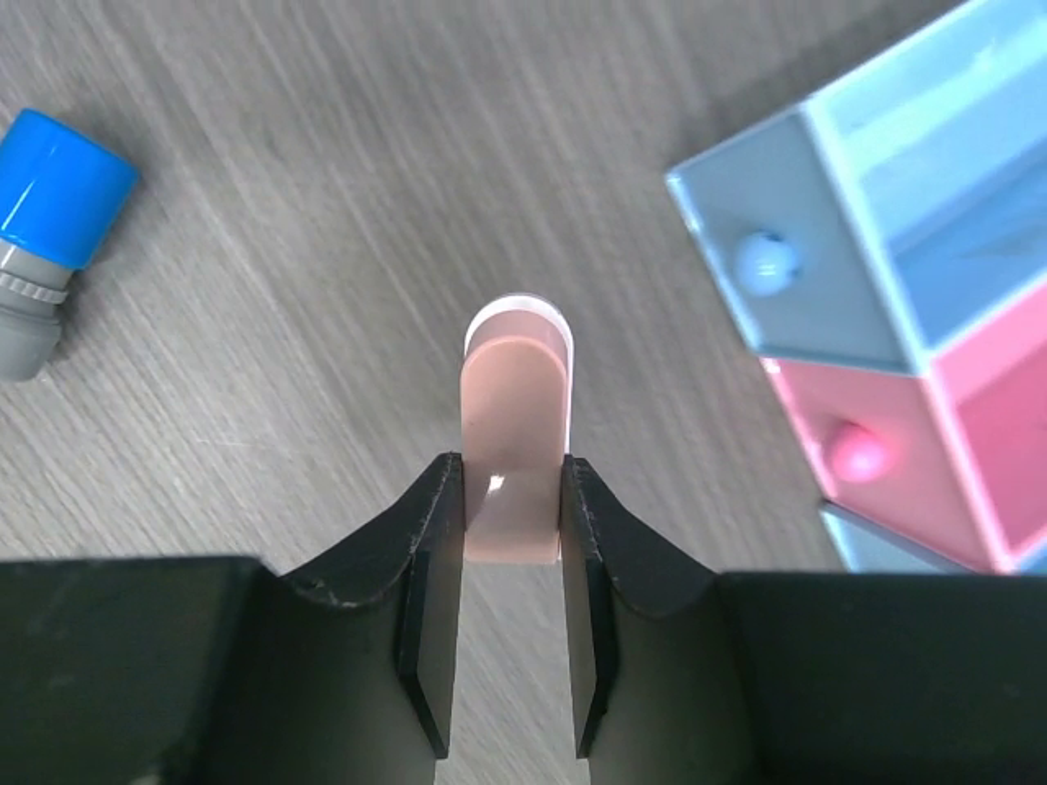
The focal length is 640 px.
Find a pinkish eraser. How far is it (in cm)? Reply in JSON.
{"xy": [517, 363], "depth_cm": 12.5}
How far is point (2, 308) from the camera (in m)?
0.153
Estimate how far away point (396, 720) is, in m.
0.069
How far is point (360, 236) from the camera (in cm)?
19.6
